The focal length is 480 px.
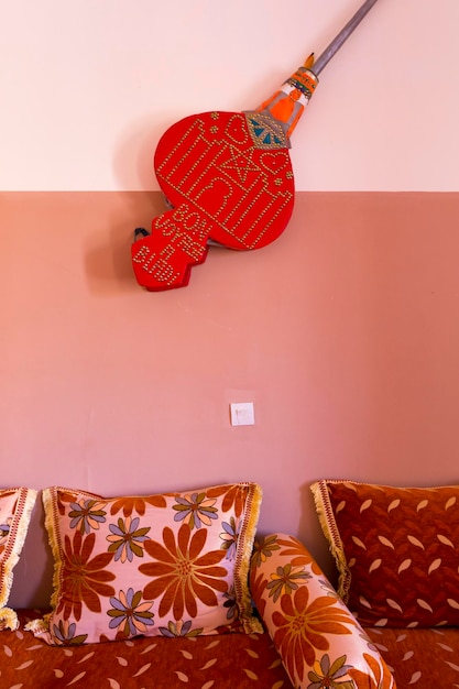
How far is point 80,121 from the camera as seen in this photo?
176cm

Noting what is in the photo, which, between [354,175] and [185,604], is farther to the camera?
[354,175]

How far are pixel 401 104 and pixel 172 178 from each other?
2.94 feet

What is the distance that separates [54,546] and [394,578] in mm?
1126

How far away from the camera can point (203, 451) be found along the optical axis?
1.75 metres

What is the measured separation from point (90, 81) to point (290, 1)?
79 cm

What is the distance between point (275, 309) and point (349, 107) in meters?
0.80

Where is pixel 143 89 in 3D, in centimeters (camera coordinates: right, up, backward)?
(-31, 93, -176)

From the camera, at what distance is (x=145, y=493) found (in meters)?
1.74

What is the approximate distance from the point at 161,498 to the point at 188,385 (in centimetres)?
40

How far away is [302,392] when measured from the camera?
1.77 m

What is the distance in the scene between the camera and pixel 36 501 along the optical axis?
1.72 metres

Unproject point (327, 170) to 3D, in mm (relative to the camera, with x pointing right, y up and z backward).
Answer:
(363, 646, -1776)

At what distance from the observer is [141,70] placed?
175 cm

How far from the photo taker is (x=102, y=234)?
5.77 ft

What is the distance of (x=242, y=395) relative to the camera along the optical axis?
5.78 feet

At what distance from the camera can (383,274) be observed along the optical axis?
1784 mm

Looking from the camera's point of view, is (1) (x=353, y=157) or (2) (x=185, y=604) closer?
(2) (x=185, y=604)

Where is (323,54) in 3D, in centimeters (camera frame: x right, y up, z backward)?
(33, 103, -170)

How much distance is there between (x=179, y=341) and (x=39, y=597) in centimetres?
103
